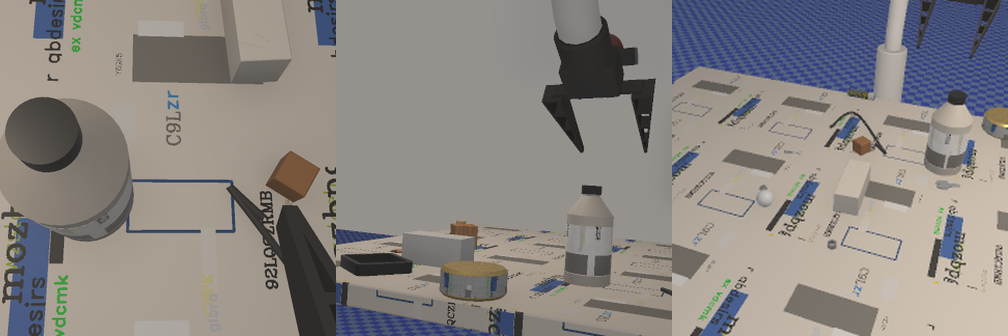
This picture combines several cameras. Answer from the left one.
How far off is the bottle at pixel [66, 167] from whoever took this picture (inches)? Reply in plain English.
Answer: The distance between the lens and the bottle at pixel [66, 167] is 7.2in.
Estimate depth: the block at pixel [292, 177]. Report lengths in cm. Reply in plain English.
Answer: The camera sees the block at pixel [292, 177] at a depth of 29.6cm.
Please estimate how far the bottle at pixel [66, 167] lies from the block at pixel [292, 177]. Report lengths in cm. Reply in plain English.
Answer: Between the bottle at pixel [66, 167] and the block at pixel [292, 177], the distance is 17.7cm.
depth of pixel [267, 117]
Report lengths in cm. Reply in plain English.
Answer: The estimated depth of pixel [267, 117] from the camera is 33.5cm.
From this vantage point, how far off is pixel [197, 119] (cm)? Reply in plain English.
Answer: From where the picture was taken, pixel [197, 119] is about 33.1cm away.
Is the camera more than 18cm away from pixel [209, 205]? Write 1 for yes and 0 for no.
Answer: 1
